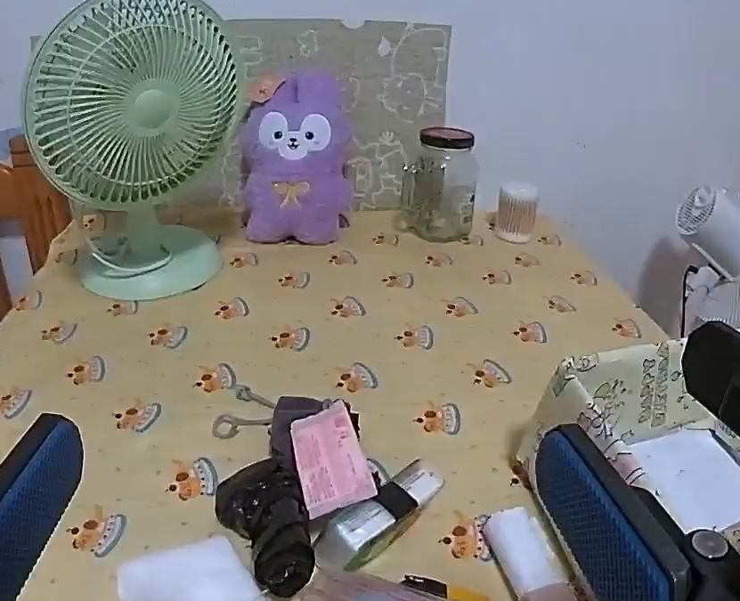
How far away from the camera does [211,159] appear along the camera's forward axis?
52.4 cm

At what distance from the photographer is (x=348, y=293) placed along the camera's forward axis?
22.84 inches

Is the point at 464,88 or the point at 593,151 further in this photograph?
the point at 593,151

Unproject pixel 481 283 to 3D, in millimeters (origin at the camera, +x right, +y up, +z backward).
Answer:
(127, 18, -615)

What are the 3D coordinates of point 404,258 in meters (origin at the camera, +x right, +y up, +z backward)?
(0.042, 0.050, -0.663)

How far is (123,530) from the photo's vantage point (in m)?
0.297

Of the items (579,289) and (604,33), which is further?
(604,33)

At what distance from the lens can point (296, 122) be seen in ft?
2.138

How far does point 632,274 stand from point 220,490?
0.872 metres

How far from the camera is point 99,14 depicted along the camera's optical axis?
368mm

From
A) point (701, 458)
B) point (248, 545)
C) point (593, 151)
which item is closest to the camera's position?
point (248, 545)

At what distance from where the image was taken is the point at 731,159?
865 millimetres

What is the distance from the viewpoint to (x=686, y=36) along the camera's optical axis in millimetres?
739

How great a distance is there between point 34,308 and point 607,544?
0.580 meters

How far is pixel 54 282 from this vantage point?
55.5 centimetres

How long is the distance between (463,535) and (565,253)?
48.5 cm

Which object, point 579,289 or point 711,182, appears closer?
point 579,289

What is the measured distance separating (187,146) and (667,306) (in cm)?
94.7

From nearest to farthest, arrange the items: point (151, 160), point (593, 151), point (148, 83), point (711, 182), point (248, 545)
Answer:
point (248, 545) → point (148, 83) → point (151, 160) → point (593, 151) → point (711, 182)

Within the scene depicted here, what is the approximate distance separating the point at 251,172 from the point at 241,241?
9.0 cm

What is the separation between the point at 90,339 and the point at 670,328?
1.047 meters

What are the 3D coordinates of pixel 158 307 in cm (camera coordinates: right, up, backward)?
(-21.5, -0.9, -53.3)

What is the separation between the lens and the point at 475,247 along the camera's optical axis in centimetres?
70.5
